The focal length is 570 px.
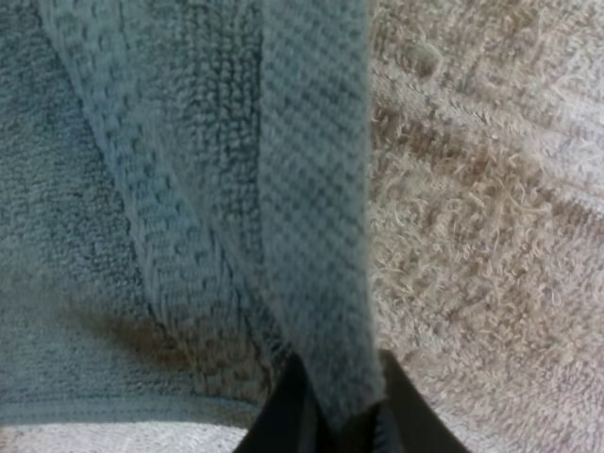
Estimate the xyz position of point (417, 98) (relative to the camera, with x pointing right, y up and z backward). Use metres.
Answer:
(0.032, 0.040, -0.169)

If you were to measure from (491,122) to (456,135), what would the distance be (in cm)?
1.1

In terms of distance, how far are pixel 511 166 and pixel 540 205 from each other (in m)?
0.015

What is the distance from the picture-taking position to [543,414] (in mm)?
197

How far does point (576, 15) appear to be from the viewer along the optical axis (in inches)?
6.42

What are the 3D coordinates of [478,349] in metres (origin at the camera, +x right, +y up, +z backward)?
(0.056, -0.038, -0.191)

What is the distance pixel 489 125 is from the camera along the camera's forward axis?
6.74 inches

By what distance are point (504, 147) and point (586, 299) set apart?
57 millimetres

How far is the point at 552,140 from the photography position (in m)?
0.173

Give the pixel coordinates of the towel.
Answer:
(190, 189)

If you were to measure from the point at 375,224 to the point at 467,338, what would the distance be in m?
0.050

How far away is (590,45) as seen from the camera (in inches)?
6.52

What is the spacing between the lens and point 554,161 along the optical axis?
0.572 feet

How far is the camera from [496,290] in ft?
0.607

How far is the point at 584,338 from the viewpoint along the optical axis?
18.9cm
